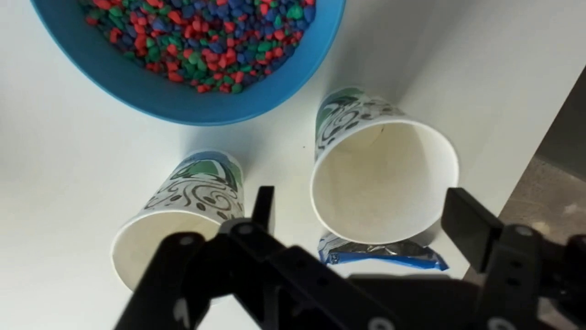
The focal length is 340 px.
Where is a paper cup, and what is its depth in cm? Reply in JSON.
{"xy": [382, 170], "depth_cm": 26.8}
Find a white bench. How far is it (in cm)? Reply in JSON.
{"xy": [55, 151], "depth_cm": 29.7}
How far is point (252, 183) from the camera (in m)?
0.324
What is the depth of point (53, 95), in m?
0.273
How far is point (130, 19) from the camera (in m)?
0.213
